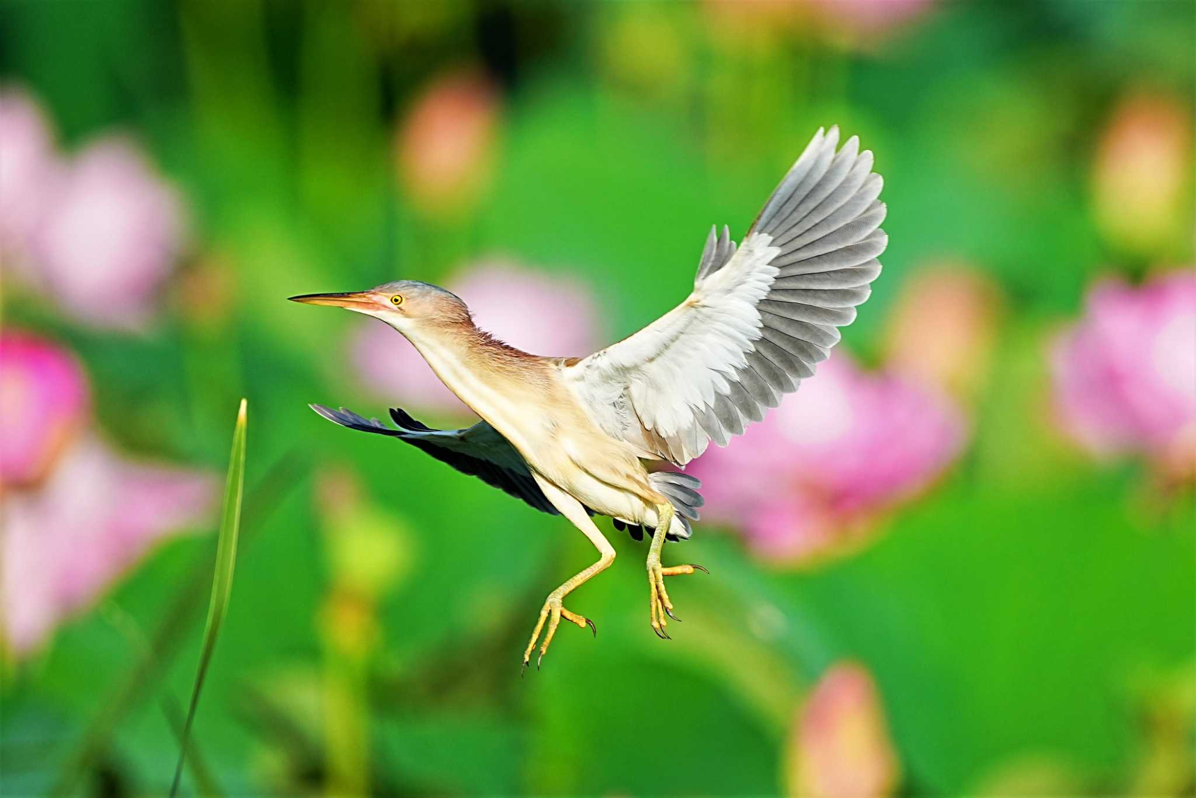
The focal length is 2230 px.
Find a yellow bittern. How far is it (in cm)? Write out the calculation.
Position in the image: (650, 371)
Endpoints: (468, 471), (884, 237)
Size in the image = sqrt((884 - 468)^2 + (471 - 237)^2) = 477 px
Actual size ≈ 26.0 cm
Depth = focal length * actual size / size in the image = 2230 * 26.0 / 477 = 121.6 cm
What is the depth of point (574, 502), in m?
1.191
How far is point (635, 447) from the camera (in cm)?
123.9
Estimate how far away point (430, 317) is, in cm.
117.8
